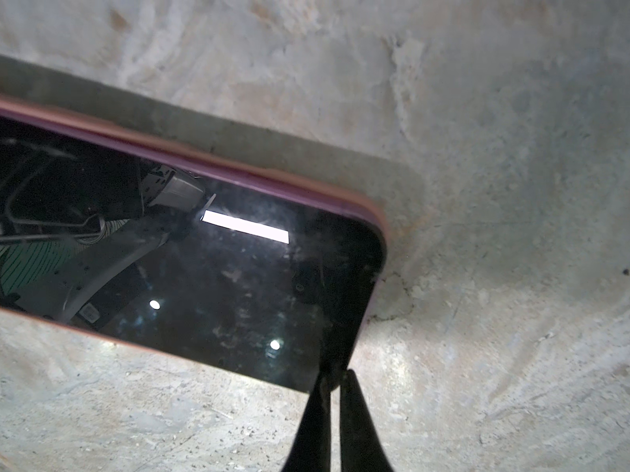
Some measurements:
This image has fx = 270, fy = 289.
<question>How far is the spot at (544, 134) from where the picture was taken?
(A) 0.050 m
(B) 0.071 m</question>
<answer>B</answer>
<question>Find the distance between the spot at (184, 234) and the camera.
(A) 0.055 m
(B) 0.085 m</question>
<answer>B</answer>
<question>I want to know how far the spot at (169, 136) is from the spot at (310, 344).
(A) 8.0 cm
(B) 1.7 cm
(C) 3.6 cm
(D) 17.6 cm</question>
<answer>A</answer>
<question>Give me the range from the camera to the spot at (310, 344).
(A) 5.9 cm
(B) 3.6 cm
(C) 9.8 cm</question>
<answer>C</answer>
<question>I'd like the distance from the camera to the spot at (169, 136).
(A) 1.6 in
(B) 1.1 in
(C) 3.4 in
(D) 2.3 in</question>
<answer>C</answer>
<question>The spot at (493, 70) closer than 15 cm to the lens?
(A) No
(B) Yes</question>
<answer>B</answer>
